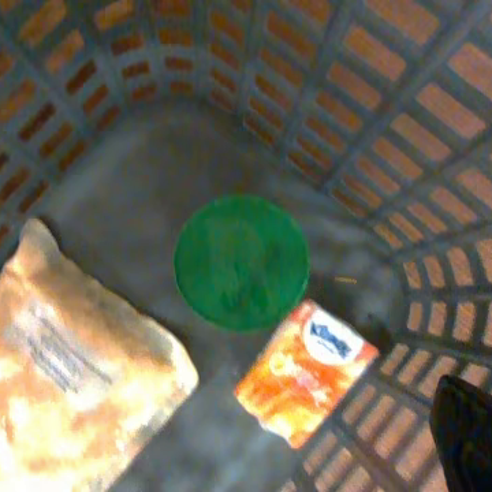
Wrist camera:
Right now, the green round lid located at (x=243, y=248) is 12.3 centimetres from the gripper tips.
